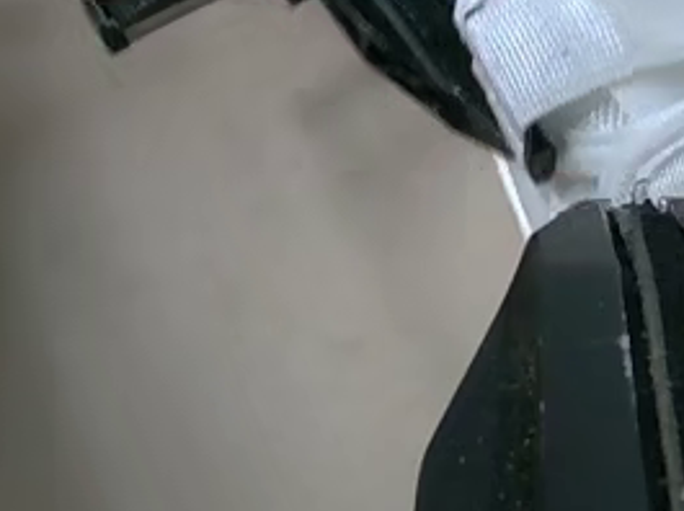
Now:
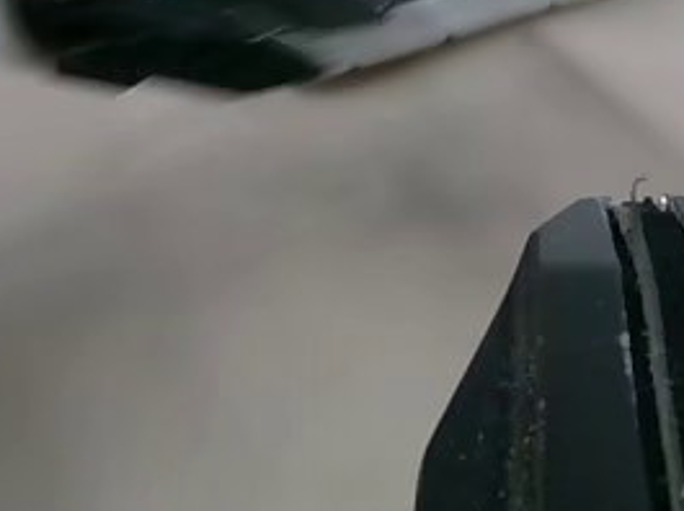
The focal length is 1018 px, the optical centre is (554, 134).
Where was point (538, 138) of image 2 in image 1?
out of view
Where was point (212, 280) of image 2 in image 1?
out of view
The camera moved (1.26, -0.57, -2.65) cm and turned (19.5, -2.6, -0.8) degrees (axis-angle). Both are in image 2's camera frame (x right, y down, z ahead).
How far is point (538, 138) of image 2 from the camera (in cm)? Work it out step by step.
In image 1: out of view, so can't triangulate
Estimated depth ≈ 37.7 cm
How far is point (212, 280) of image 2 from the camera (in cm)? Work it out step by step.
In image 1: out of view, so can't triangulate
Estimated depth ≈ 33.6 cm
